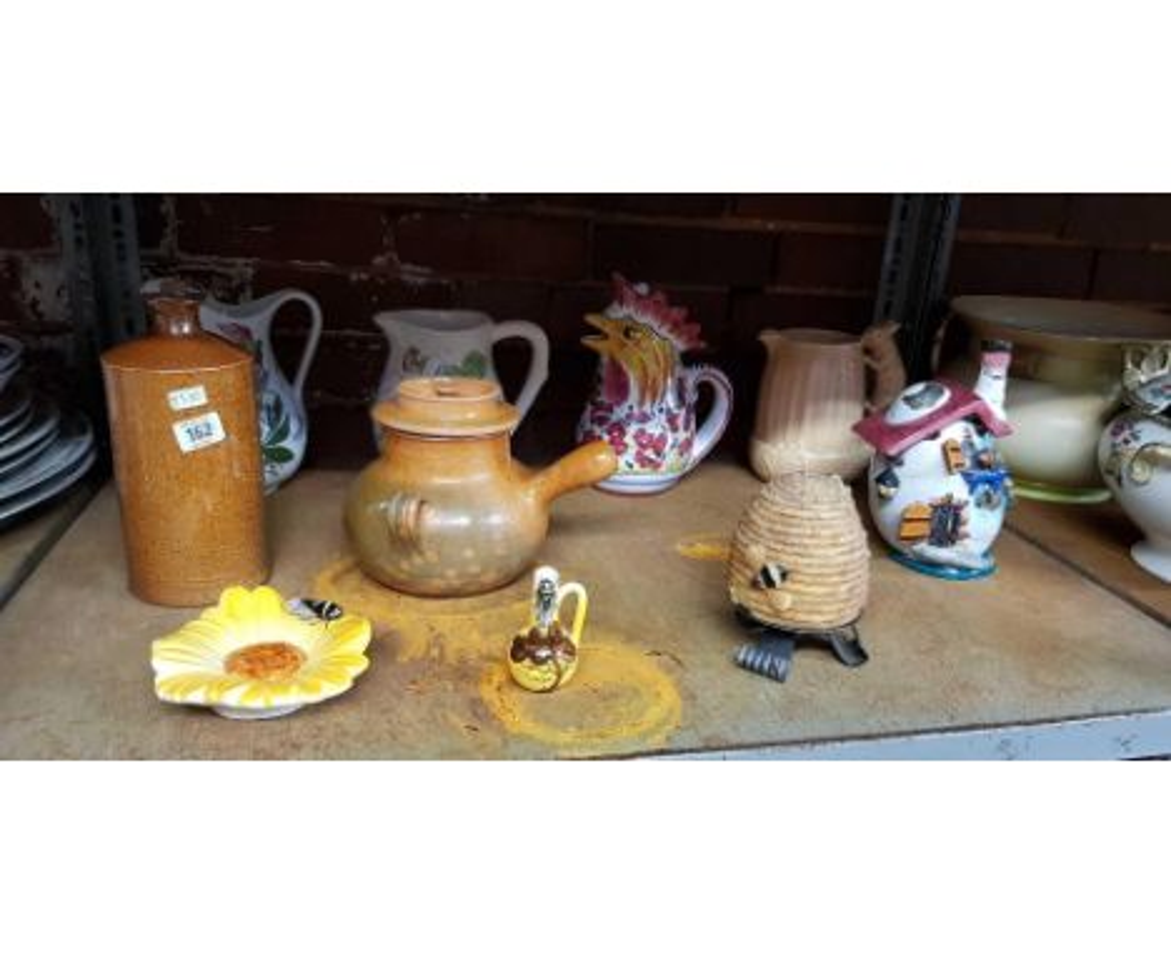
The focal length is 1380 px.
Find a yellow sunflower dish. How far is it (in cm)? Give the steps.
Location: (261, 656)
Edge pixels: (153, 666), (369, 641)
Apparent span = √((369 - 153)² + (666 - 641)²) = 217 px
Physical span ≈ 15.0 cm
Depth = focal length × physical span / apparent span = 1380 × 15.0 / 217 = 95.4 cm
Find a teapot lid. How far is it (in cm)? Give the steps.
Location: (446, 409)
Edge pixels: (374, 409), (519, 414)
Apparent span = √((519 - 374)² + (414 - 409)²) = 145 px
Physical span ≈ 11.0 cm
Depth = focal length × physical span / apparent span = 1380 × 11.0 / 145 = 104.7 cm
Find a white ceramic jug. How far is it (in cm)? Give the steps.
Location: (271, 376)
Edge pixels: (256, 301), (291, 476)
Apparent span = √((291 - 256)² + (476 - 301)²) = 178 px
Physical span ≈ 15.9 cm
Depth = focal length × physical span / apparent span = 1380 × 15.9 / 178 = 123.3 cm
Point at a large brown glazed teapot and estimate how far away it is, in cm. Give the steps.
Location: (456, 491)
Edge pixels: (354, 549), (604, 441)
Apparent span = √((604 - 354)² + (549 - 441)²) = 272 px
Physical span ≈ 20.6 cm
Depth = focal length × physical span / apparent span = 1380 × 20.6 / 272 = 104.5 cm
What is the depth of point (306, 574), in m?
1.093
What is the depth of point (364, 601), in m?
1.054
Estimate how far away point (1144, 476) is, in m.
1.141
